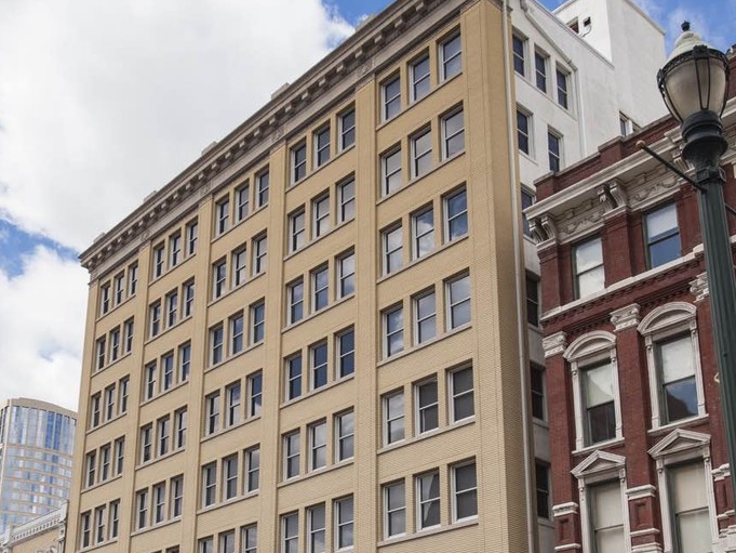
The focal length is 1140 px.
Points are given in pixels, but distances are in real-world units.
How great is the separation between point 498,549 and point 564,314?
280 inches

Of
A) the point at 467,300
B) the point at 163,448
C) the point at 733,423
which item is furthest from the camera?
the point at 163,448

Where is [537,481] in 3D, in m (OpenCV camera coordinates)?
(5.26, 6.34, 35.39)

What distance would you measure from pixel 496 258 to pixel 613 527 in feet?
32.0

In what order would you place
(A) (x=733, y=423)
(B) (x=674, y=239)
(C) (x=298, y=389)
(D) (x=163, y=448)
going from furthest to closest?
(D) (x=163, y=448)
(C) (x=298, y=389)
(B) (x=674, y=239)
(A) (x=733, y=423)

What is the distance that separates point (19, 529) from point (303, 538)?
3049cm

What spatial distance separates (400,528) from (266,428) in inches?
372

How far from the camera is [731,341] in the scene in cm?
843

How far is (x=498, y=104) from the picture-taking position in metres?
39.8

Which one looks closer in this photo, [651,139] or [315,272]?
[651,139]

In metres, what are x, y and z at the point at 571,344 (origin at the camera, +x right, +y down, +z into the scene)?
(5.90, 1.98, 33.25)

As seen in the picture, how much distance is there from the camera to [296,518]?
41955 mm

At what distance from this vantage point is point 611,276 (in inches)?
1290

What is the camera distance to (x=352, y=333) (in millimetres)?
42097

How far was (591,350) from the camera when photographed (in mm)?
32637

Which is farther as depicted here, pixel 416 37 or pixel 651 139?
pixel 416 37

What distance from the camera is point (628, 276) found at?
32.1m

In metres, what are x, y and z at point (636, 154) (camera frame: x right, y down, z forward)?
(7.61, -3.47, 32.69)

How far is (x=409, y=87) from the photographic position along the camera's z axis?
4326cm

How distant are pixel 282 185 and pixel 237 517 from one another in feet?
46.0

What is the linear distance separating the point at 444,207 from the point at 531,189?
3.11 meters

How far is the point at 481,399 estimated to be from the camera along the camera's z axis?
35.3 meters
